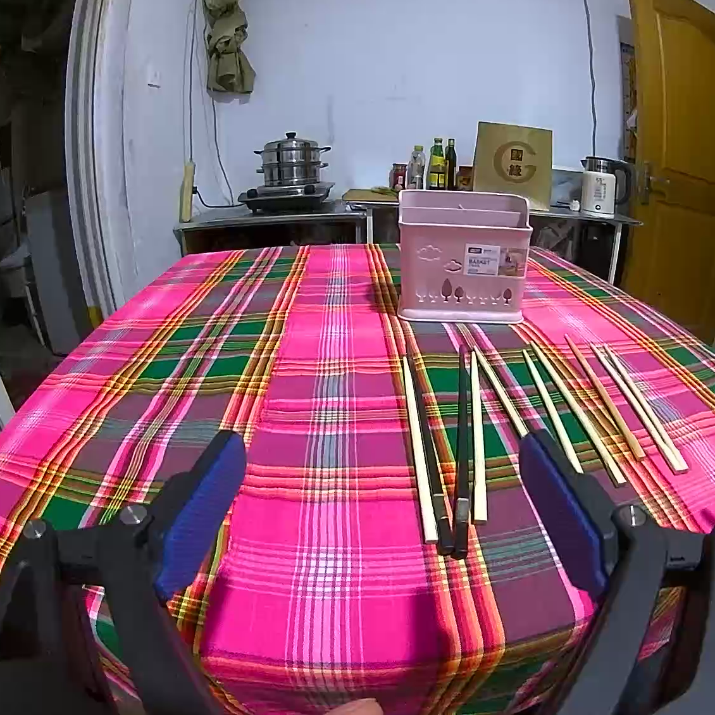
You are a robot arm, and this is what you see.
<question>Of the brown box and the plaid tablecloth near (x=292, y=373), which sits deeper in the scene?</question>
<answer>The brown box.</answer>
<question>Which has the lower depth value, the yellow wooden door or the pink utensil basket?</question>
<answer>The pink utensil basket.</answer>
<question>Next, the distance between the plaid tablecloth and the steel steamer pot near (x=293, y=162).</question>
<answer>1.27 m.</answer>
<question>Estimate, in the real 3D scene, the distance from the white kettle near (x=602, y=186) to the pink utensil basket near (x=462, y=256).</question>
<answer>1.22 m.</answer>
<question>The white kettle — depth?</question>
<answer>1.24 m.</answer>
